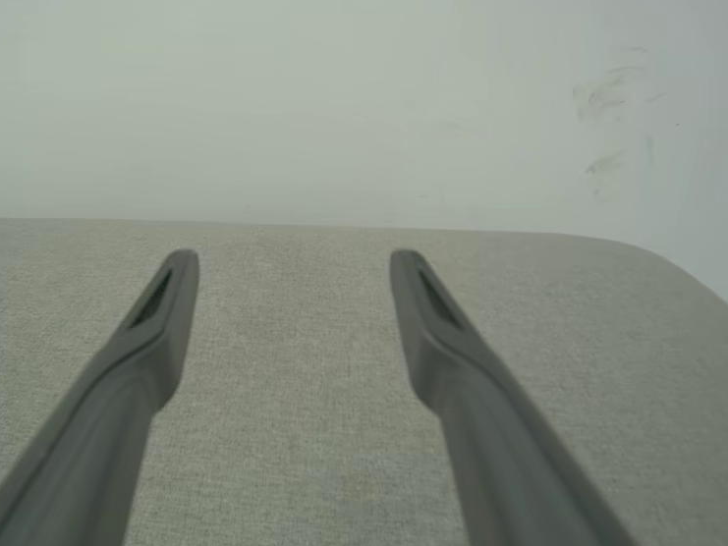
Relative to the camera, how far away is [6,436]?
0.236m

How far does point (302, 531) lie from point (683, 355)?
0.957ft

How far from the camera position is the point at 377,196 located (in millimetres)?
684

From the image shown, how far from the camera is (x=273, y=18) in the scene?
56.2cm

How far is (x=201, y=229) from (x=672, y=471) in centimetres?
41.2

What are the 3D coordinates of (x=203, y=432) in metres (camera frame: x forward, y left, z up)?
(0.255, 0.087, -0.087)

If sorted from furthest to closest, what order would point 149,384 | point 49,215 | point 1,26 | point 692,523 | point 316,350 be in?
1. point 49,215
2. point 1,26
3. point 316,350
4. point 692,523
5. point 149,384

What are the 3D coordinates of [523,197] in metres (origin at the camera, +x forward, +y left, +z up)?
(0.696, -0.217, 0.106)

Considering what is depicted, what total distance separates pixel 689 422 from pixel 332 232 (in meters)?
0.315

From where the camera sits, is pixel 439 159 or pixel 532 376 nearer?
pixel 532 376

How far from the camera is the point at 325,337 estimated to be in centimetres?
33.2

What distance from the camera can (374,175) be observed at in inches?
26.30

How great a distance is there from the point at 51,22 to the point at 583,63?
67.9 cm

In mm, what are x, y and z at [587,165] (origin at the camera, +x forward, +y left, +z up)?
(678, -295, 145)

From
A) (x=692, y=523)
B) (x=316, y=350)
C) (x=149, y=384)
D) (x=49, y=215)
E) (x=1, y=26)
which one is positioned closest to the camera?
(x=149, y=384)

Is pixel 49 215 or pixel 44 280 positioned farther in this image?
pixel 49 215

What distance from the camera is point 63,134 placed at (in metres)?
0.609

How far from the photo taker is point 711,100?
2.115 ft

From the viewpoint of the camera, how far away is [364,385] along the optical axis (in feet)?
0.980

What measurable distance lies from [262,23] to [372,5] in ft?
0.449

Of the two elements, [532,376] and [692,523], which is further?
[532,376]

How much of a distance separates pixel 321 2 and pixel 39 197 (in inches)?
19.73

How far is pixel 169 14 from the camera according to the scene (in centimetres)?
54.9
